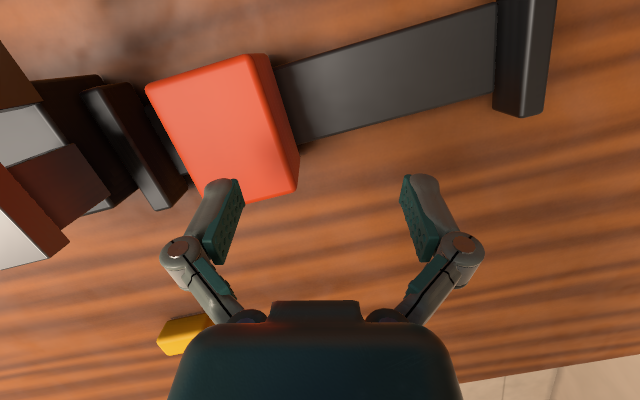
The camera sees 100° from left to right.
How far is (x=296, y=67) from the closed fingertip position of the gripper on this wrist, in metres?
0.108

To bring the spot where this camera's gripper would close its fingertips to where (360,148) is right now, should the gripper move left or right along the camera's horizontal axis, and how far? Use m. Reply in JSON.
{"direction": "right", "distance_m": 0.033}

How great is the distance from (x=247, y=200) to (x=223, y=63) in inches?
3.01

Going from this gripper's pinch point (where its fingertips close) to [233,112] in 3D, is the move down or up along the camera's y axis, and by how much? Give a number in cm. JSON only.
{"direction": "up", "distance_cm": 4.1}

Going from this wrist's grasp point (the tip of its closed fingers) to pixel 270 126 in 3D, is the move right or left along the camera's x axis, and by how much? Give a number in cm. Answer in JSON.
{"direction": "left", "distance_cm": 2.7}

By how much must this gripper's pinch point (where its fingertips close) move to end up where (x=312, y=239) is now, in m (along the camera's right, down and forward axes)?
(-0.008, 0.044, 0.147)

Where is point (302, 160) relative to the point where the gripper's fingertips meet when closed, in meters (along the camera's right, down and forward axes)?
(-0.015, -0.028, 0.107)

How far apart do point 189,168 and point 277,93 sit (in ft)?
0.244

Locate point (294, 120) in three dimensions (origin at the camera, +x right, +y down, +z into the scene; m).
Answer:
(-0.019, -0.059, 0.202)

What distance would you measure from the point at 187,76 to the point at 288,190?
7.9 centimetres

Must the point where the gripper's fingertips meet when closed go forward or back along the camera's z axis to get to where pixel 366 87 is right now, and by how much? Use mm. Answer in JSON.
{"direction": "forward", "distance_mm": 72}

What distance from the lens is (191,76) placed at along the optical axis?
5.34 inches

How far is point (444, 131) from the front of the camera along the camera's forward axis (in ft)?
0.717

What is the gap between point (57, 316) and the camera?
1.018 ft

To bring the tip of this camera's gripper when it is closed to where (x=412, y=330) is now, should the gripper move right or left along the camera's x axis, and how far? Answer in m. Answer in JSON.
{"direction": "right", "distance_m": 0.019}

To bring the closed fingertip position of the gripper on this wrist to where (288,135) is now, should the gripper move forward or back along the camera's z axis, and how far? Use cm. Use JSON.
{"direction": "forward", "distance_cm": 6.3}

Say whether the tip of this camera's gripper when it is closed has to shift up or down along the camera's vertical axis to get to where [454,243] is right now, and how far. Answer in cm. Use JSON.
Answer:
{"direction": "down", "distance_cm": 1.9}

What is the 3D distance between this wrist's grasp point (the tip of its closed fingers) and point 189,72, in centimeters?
9.0

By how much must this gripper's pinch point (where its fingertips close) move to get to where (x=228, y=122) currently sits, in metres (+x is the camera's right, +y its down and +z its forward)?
(-0.050, -0.037, 0.027)

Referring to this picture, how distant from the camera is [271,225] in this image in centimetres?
25.8
